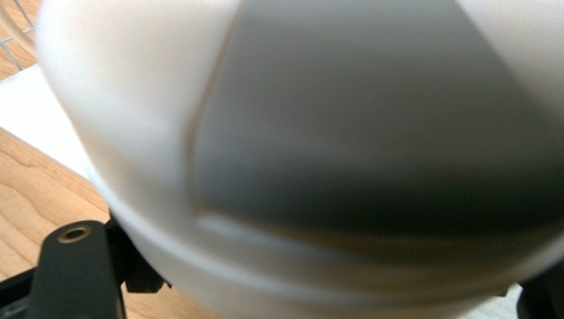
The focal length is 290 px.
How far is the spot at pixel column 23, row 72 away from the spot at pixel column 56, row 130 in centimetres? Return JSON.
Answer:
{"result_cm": 8.9}
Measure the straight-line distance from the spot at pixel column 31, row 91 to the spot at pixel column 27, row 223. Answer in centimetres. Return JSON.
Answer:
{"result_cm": 11.0}
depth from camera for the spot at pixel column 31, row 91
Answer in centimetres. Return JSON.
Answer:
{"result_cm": 21.2}
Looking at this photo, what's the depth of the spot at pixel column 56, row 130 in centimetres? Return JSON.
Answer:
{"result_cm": 18.6}
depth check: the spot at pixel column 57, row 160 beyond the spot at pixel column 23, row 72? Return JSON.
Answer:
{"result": false}
